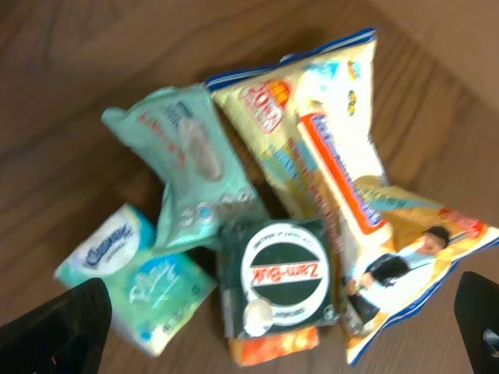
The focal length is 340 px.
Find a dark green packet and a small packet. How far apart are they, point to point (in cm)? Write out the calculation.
Dark green packet: pixel (274, 271), depth: about 19.0 cm
Small packet: pixel (159, 286), depth: about 19.2 cm
Difference across the image: about 6.7 cm
Depth difference = 19.2 - 19.0 = 0.2 cm
Distance = sqrt(difference across the image^2 + depth difference^2) = sqrt(6.7^2 + 0.2^2) = 6.7 cm
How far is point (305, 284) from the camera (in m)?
0.195
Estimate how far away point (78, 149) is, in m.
0.230
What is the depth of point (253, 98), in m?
0.238
